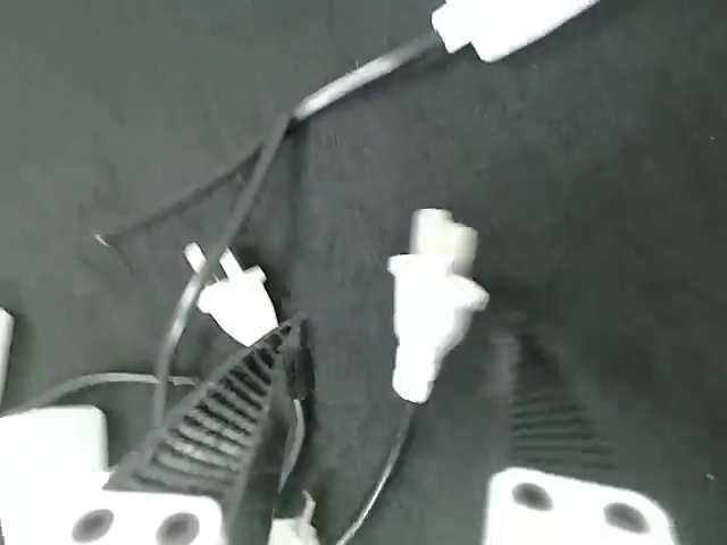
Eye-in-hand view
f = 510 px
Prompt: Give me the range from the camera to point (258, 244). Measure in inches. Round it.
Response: About 7 in from the camera.

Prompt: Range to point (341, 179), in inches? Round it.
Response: 7 in, roughly.

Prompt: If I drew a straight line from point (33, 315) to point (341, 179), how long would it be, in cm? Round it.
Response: 14 cm or so.

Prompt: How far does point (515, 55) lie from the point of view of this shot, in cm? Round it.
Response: 16 cm from the camera.

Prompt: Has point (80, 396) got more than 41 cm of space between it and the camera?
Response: no

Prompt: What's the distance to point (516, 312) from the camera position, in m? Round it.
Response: 0.15 m, roughly.

